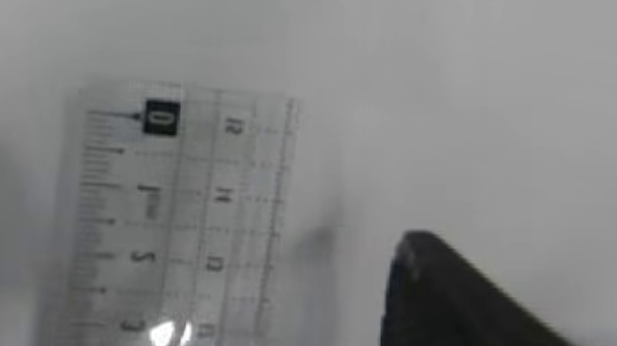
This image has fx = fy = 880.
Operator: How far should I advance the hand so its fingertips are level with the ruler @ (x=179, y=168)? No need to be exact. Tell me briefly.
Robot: Around 18 millimetres forward.
